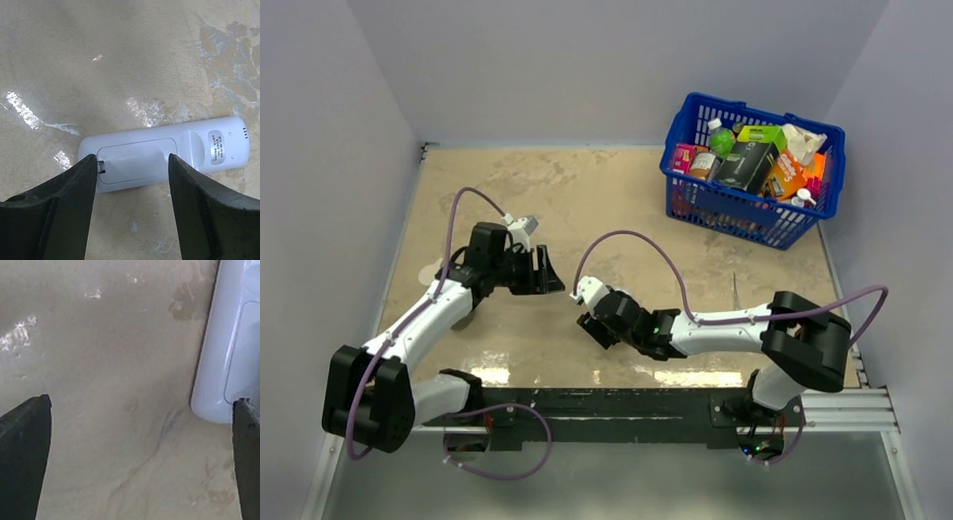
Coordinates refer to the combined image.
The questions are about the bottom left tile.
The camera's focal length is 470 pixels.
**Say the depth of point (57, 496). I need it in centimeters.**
Somewhere near 25.7cm.

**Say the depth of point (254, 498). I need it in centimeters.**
Somewhere near 11.4cm.

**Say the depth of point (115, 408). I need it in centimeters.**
Somewhere near 26.0cm.

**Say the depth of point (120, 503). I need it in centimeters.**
Somewhere near 28.0cm.

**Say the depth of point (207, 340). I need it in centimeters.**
Somewhere near 27.1cm.

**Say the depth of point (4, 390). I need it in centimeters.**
Somewhere near 22.5cm.

